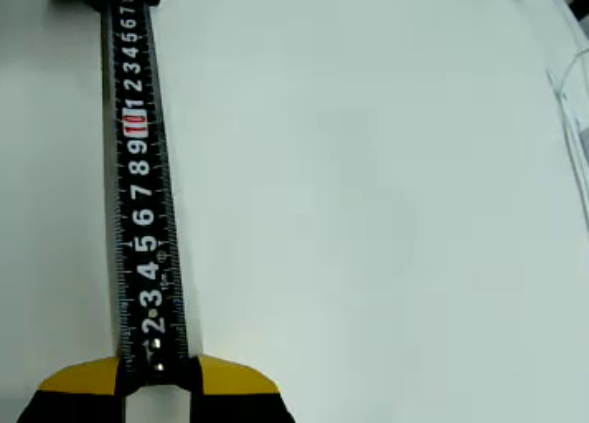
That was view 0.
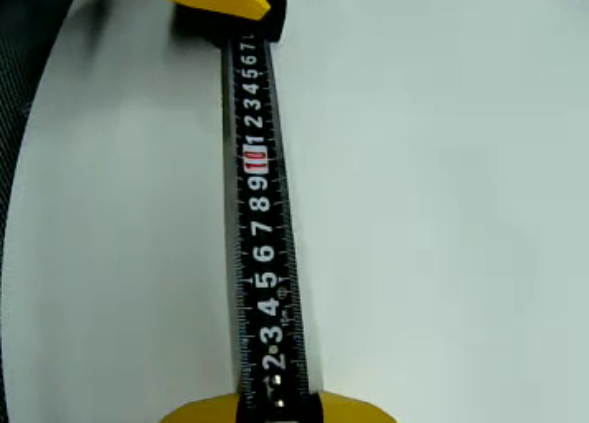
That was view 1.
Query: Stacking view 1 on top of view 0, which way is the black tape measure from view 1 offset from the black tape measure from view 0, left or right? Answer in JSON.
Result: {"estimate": "right"}
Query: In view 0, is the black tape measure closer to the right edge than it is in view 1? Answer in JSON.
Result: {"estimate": "no"}
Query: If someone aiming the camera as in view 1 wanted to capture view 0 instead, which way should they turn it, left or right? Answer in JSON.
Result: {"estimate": "right"}
